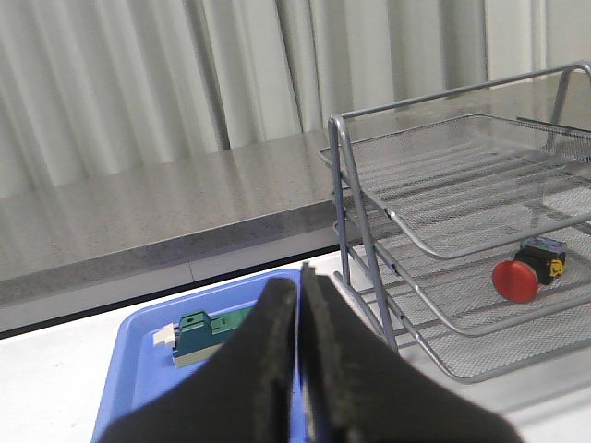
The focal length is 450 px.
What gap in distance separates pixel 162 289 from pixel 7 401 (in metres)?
0.25

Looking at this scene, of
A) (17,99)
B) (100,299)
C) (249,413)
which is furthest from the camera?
(17,99)

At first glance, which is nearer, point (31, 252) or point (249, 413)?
point (249, 413)

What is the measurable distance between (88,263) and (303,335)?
670mm

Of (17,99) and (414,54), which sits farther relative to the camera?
(414,54)

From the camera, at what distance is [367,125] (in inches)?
48.82

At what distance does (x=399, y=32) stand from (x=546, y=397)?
1112 mm

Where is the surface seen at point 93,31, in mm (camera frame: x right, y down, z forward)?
(-512, -428, 1154)

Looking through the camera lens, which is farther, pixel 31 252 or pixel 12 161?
pixel 12 161

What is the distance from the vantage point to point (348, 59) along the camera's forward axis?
1.33m

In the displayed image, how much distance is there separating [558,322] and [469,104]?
0.83m

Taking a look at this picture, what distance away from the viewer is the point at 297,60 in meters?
1.25

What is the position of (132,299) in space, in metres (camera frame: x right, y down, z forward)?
(-0.266, 0.160, 0.738)

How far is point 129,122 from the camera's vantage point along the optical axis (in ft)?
4.09

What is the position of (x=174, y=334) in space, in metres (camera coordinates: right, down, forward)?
(-0.149, 0.162, 0.554)

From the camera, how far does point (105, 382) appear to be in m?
0.52

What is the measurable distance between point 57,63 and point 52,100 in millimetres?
97

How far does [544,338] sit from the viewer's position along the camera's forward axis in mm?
466

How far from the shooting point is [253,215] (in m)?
0.74

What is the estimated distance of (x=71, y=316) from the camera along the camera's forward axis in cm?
72.9

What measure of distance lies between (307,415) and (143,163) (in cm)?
128.5

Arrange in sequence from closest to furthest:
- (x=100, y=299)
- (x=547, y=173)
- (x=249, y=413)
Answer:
1. (x=249, y=413)
2. (x=547, y=173)
3. (x=100, y=299)

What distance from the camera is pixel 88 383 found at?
1.855 ft
